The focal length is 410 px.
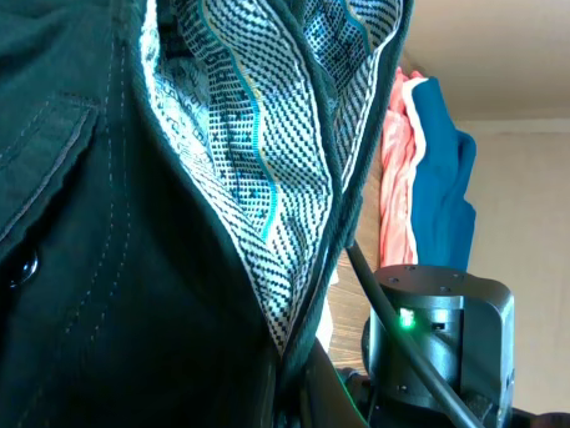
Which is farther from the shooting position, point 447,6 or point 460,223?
point 460,223

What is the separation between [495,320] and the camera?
0.182 meters

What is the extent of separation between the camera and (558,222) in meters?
0.766

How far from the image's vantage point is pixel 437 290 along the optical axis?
0.198 m

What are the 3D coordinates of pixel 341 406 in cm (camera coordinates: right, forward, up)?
(0.9, 6.2, -3.0)

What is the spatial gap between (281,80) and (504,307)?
0.152 meters

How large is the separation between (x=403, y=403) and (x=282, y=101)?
181 mm

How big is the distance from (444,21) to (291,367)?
0.661 m

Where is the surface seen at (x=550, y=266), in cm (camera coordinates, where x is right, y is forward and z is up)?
(50.6, 75.7, -10.0)

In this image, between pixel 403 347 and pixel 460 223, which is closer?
pixel 403 347

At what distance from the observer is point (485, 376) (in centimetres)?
18.9

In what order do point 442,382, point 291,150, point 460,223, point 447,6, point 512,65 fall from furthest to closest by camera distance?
point 460,223, point 512,65, point 447,6, point 442,382, point 291,150

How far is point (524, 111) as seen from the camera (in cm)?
81.0

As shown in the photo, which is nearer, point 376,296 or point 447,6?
point 376,296

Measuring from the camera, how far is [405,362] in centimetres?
19.8

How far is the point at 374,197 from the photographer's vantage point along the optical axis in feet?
1.957

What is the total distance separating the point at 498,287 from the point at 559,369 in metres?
0.687

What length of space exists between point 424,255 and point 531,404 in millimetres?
358

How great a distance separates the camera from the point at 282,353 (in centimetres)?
8.2

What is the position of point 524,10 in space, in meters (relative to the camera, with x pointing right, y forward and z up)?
(0.335, 0.552, 0.284)

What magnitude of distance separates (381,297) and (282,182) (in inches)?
4.73

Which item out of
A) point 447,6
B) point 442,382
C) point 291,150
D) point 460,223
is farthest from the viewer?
point 460,223

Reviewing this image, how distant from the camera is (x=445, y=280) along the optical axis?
0.695 feet
